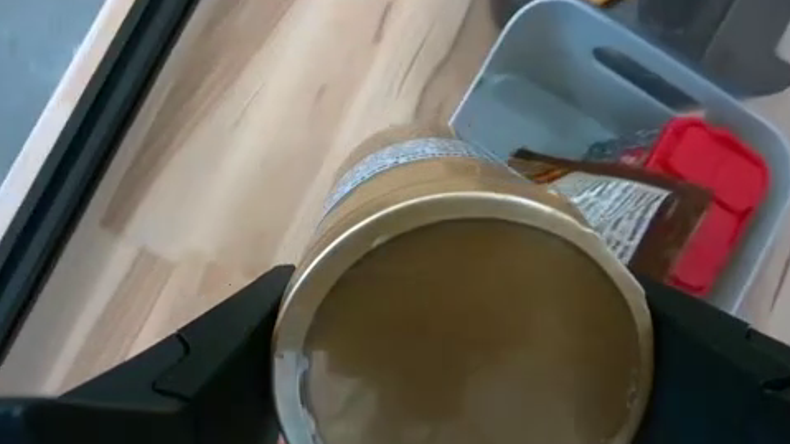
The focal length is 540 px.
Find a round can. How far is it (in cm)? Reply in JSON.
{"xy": [467, 322], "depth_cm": 7.9}
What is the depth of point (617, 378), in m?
0.08
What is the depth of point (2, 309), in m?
0.25
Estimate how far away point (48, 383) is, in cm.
26.4
